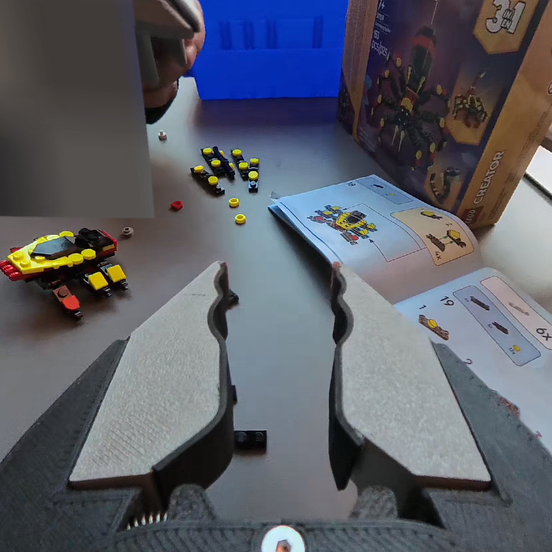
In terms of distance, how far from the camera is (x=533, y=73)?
19.2 cm

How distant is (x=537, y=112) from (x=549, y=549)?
23.4 cm

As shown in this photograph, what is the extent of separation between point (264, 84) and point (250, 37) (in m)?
0.048

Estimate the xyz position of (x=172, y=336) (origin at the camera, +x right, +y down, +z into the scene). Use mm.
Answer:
(-27, 16, 94)

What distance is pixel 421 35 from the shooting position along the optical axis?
9.74 inches

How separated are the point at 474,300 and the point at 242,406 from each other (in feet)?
0.497

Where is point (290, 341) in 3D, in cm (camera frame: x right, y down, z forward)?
(0.8, 3.9, 20.7)

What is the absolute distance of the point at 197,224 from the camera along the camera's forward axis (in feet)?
0.929

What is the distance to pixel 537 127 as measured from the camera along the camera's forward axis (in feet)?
0.716

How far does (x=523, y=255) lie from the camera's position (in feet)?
0.824

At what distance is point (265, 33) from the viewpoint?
0.382m

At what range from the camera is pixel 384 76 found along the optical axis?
11.62 inches

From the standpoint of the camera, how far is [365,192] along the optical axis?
29.3 centimetres

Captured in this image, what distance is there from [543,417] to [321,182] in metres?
0.228

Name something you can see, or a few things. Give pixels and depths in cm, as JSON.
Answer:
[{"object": "small black plate", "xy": [250, 438], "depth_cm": 16.6}, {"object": "open instruction booklet", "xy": [378, 224], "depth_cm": 25.1}, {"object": "blue bin", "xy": [270, 41], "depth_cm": 38.8}]
